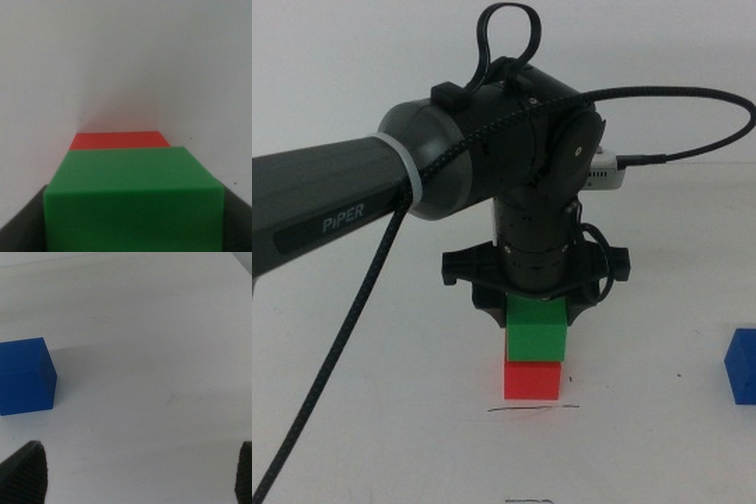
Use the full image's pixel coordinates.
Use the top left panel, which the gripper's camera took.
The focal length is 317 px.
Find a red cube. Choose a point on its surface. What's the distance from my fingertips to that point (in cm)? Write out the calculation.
Where the fingertips would meet: pixel (134, 208), depth ≈ 11.9 cm
Red cube: pixel (118, 141), depth ≈ 17.1 cm
Forward = object depth − fingertip depth = 17.1 − 11.9 = 5.2 cm
Right of the fingertips ≈ -0.7 cm
Down from the fingertips ≈ -2.3 cm
Total distance = √(forward² + right² + down²) = √(5.2² + (-0.7)² + (-2.3)²) = 5.7 cm
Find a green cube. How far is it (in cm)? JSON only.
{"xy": [134, 199], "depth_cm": 9.3}
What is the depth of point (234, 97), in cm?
18.5
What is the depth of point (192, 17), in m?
0.18
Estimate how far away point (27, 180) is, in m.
0.18
